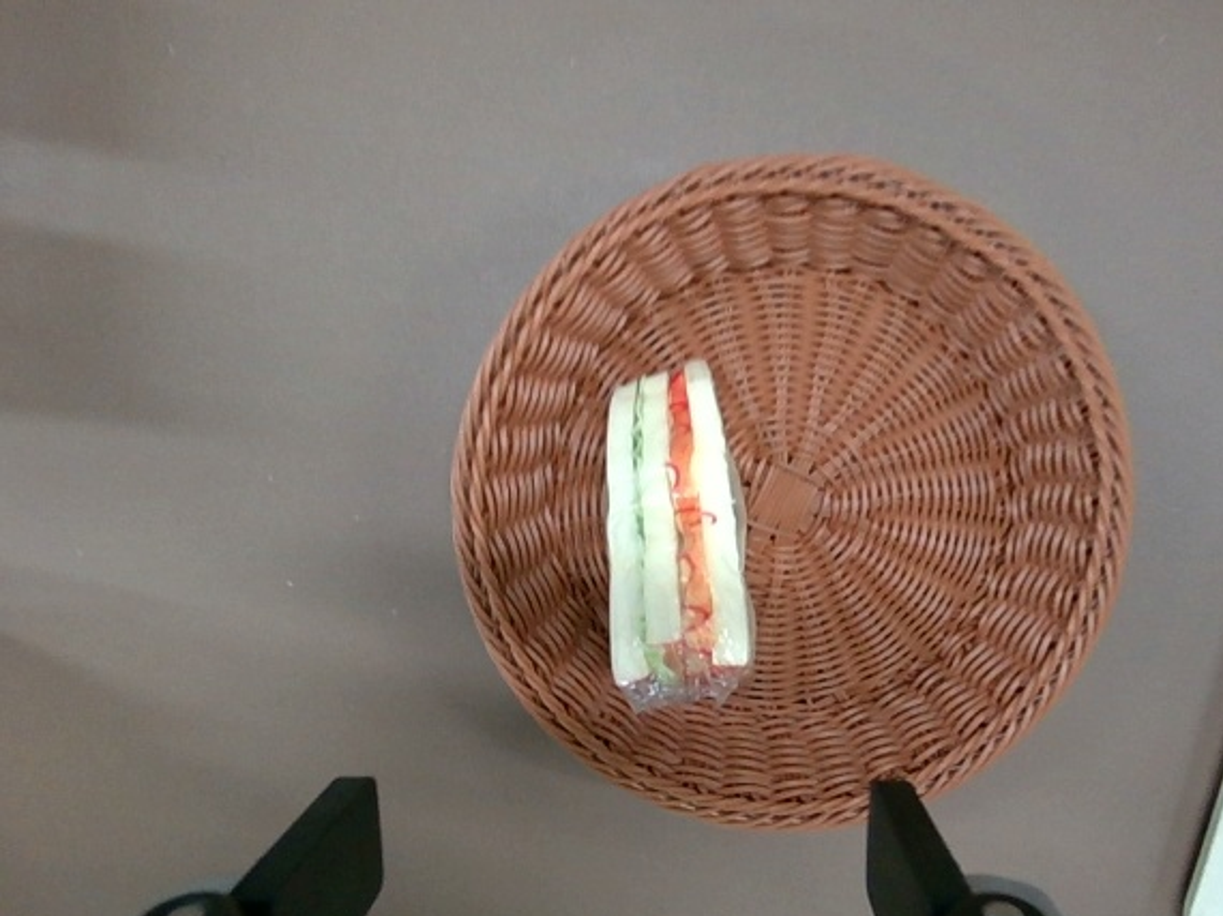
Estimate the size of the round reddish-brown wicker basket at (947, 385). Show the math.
Actual span ≈ 29.0 cm
Opposite edges: (451, 492), (1129, 492)
Apparent span = 1129 - 451 = 678 px
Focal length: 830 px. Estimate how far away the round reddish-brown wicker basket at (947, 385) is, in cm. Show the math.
Distance = focal length * actual span / apparent span = 830 * 29.0 / 678 = 35.5 cm
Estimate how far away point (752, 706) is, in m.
0.41
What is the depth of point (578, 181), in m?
0.39
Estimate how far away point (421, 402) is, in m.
0.40
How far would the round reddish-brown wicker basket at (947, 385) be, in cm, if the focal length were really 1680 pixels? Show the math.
Distance = focal length * actual span / apparent span = 1680 * 29.0 / 678 = 71.9 cm
